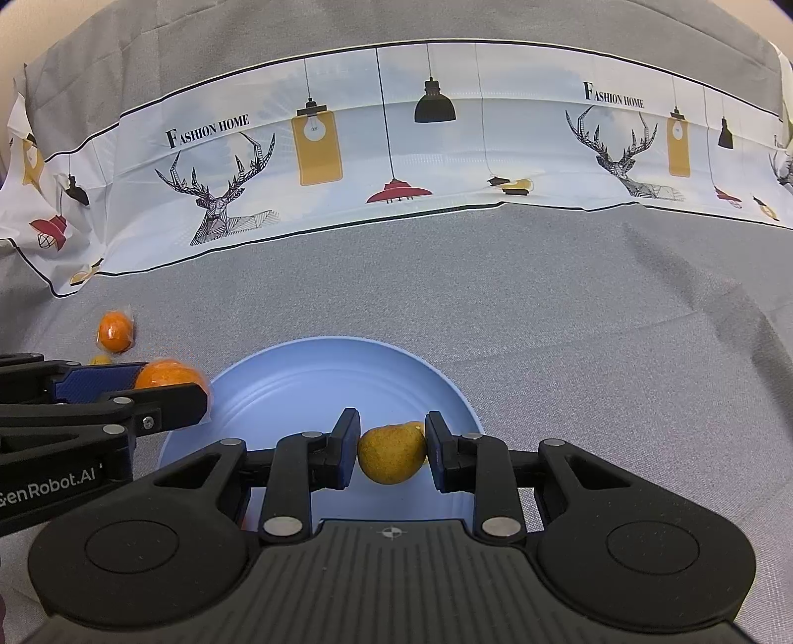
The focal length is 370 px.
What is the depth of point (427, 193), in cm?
43.8
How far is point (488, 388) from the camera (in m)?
0.24
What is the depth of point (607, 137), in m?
0.46
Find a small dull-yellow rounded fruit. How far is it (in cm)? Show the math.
Location: (392, 453)
Endpoints: (388, 425), (397, 483)
Size in pixels = sqrt((397 - 388)^2 + (483 - 425)^2) = 59 px
True size: about 2.1 cm
Distance from the camera = focal length * true size / size in pixels = 370 * 2.1 / 59 = 13.2 cm
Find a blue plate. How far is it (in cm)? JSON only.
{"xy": [290, 388], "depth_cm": 24.7}
